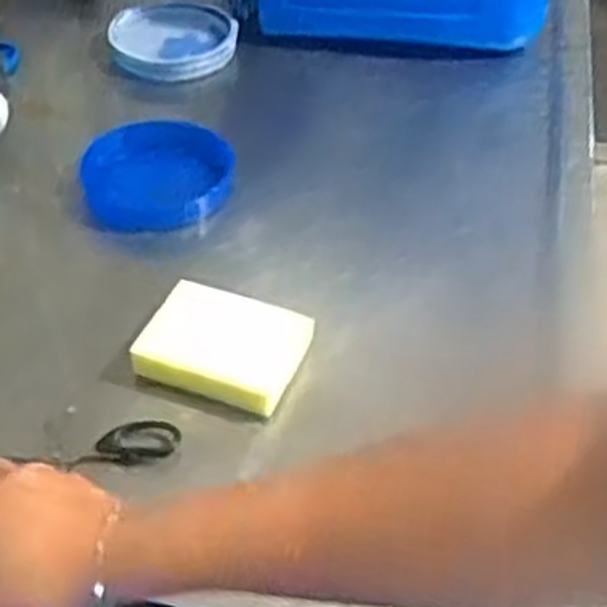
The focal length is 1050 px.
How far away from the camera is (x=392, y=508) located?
427mm

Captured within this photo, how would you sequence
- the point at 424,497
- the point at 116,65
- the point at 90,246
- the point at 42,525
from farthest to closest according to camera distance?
the point at 116,65 > the point at 90,246 > the point at 42,525 > the point at 424,497

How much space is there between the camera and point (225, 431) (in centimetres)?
68.2

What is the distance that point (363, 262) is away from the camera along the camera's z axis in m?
0.826

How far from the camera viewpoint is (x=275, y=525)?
1.463 ft

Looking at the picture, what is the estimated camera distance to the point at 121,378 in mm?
705

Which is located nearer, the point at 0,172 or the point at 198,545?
the point at 198,545

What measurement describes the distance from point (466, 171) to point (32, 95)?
1.938 ft

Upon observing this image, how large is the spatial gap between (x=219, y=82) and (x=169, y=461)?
43.1 centimetres

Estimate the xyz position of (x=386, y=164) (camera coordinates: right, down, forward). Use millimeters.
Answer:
(70, -118, 889)

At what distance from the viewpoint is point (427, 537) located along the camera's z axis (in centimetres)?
42.0

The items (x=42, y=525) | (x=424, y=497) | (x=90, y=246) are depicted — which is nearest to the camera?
(x=424, y=497)

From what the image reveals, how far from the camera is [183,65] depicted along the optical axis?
980mm

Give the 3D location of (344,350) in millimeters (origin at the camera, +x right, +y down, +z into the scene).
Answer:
(29, 34, 760)

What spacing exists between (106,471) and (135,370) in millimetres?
73

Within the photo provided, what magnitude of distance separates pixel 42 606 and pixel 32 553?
2.4cm

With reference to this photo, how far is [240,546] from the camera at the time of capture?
0.448 metres

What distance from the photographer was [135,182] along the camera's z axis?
2.827ft

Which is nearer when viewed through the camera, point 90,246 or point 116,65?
point 90,246

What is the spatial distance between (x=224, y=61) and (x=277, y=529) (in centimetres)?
63.8

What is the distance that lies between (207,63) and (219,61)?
0.011 meters

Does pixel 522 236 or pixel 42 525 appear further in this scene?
pixel 522 236

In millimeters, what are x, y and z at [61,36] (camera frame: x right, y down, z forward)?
(-270, -298, 1148)
